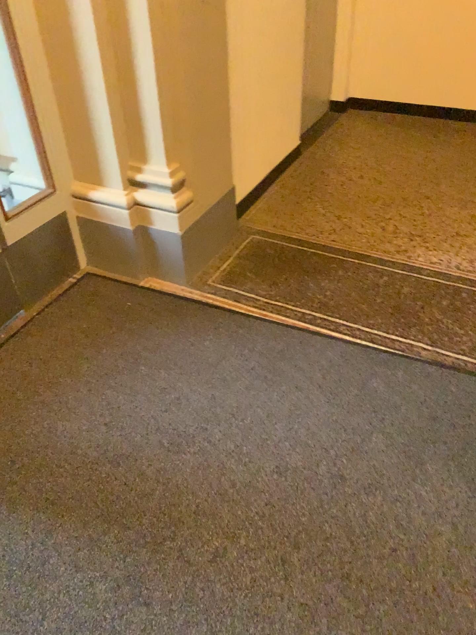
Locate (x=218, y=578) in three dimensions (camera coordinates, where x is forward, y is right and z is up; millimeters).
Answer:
(1395, -50, -707)

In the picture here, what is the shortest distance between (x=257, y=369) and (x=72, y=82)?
1343 mm

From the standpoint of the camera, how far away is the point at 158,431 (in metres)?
1.79

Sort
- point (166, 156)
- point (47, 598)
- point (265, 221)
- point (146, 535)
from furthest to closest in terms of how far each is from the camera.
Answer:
point (265, 221) > point (166, 156) > point (146, 535) > point (47, 598)

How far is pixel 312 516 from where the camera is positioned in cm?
153

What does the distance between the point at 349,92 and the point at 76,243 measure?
2837 mm

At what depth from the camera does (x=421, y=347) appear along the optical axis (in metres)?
2.08

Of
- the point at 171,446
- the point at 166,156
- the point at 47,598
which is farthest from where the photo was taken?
the point at 166,156

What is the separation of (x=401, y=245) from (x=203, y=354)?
1251 mm

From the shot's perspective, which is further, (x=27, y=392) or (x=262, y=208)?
(x=262, y=208)

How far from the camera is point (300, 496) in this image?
5.18ft

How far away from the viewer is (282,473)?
5.39 ft

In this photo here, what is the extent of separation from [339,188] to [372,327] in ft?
4.33

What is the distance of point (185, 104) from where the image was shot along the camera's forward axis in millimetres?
2201

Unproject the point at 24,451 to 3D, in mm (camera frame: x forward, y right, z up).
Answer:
(1743, -701, -465)

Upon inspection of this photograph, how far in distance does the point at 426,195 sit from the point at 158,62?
182cm

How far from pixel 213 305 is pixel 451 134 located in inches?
102

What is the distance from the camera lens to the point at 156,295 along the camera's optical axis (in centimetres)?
240

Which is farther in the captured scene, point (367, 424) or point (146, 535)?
point (367, 424)

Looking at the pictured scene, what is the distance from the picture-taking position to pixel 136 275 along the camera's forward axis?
2480mm

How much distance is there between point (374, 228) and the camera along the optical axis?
283 centimetres

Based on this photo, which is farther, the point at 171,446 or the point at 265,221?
the point at 265,221

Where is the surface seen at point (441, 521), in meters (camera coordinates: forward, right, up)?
(1.50, 0.58, -0.60)
